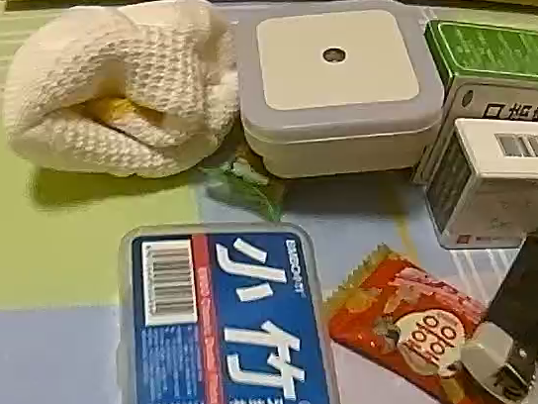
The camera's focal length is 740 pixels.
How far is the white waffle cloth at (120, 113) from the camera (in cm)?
24.1
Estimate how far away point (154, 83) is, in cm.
22.3
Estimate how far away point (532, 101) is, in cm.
22.7
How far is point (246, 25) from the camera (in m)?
0.241
